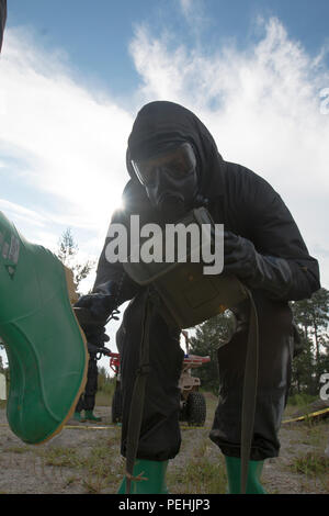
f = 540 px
Question: Does a 1 foot opening suffice to grasp the gas mask at (169, 179) across its width?
Answer: yep

Question: How long does the mask eye lens at (167, 164) measure from end to end? In feet, please.
Answer: ~0.6 feet

Question: Judging from the image, how far is the black rubber glove at (256, 266) from the mask eye lens at (167, 164)? In feet, please.
Answer: ~1.4 feet

